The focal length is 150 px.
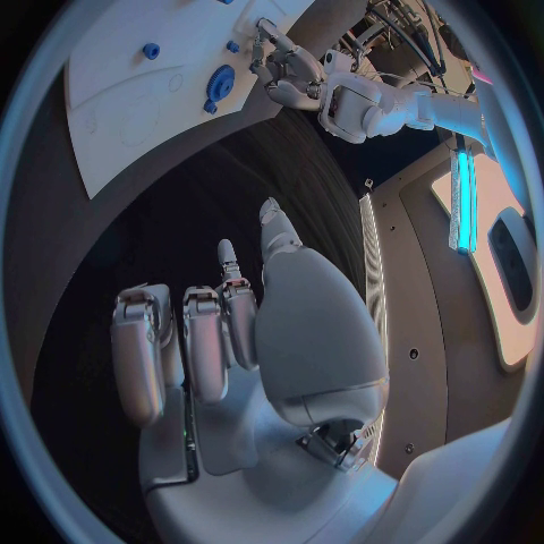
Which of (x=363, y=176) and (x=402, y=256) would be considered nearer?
(x=402, y=256)

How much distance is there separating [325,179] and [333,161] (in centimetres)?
79.6

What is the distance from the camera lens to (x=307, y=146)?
1.525m

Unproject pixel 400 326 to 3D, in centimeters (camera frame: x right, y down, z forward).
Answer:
(118.7, 39.2, 101.6)

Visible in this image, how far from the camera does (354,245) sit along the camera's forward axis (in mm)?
1605

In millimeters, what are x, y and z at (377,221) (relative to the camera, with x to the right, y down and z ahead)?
(1569, -571, 1785)

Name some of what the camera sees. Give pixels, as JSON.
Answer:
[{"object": "gear", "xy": [220, 83]}]

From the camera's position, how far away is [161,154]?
21.8 centimetres

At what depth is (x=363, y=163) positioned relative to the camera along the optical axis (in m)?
1.977

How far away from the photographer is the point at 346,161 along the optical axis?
2071mm

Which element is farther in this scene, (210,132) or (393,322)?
(393,322)

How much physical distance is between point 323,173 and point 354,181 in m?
1.110

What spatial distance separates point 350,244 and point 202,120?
1688mm

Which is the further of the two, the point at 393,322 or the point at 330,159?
the point at 330,159

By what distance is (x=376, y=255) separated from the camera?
1.567 metres

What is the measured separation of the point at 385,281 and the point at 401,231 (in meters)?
0.582

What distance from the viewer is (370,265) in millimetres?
1583

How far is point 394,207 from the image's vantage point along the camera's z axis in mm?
1586
